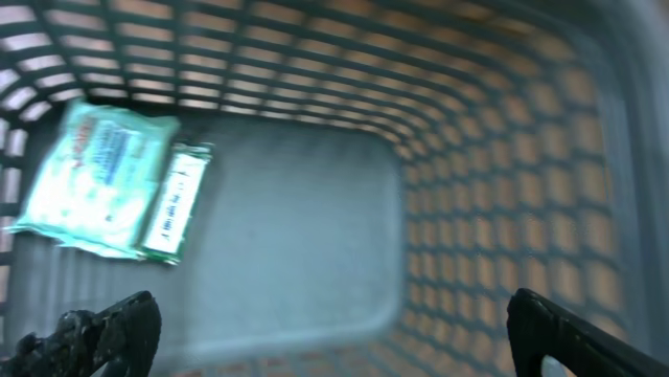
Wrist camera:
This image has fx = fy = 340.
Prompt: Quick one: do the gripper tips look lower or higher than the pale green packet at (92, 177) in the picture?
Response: lower

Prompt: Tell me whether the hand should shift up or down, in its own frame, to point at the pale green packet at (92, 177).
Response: down

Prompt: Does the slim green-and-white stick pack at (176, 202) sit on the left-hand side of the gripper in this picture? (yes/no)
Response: yes

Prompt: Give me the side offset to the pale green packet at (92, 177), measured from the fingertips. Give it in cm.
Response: left by 19 cm

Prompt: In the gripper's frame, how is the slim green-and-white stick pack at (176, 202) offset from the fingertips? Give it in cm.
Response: left by 13 cm, down by 6 cm, forward by 18 cm

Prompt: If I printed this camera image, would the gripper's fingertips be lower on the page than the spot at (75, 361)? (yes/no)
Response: no

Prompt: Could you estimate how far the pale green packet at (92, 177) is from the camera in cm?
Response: 26 cm

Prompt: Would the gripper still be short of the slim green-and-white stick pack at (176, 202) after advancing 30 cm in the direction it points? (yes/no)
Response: no

